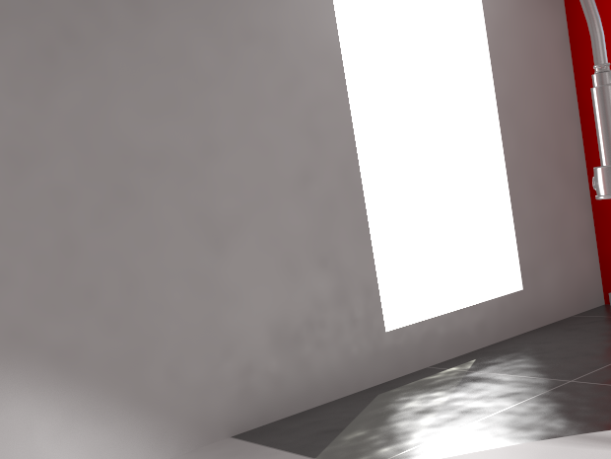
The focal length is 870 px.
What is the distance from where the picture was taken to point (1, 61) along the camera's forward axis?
13.4 ft

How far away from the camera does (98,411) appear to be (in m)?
4.24

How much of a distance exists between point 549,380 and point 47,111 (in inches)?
116

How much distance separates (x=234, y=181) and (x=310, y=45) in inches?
38.4

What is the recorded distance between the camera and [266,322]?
15.9ft

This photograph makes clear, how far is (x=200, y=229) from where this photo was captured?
15.2 feet

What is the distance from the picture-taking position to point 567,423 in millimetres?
3932

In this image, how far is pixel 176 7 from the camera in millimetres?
4635

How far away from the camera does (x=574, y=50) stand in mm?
6536

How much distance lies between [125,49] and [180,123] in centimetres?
46

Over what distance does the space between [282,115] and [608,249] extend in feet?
9.78

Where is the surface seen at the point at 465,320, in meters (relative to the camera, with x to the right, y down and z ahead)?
(1.06, 0.60, 5.76)

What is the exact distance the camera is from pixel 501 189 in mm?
6131

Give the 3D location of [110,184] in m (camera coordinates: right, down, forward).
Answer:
(-0.96, -0.22, 4.36)

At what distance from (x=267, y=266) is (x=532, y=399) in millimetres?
1590

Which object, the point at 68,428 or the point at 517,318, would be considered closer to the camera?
the point at 68,428

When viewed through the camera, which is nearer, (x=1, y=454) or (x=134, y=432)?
(x=1, y=454)

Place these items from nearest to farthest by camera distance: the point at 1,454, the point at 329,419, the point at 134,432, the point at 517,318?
the point at 1,454 < the point at 134,432 < the point at 329,419 < the point at 517,318

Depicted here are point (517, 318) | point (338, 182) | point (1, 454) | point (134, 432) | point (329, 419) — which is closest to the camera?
point (1, 454)

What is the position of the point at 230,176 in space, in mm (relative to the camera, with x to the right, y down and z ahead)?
(-408, -287, 4763)

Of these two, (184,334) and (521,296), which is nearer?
(184,334)

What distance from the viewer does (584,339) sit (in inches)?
220

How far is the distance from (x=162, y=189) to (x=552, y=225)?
3.12 metres
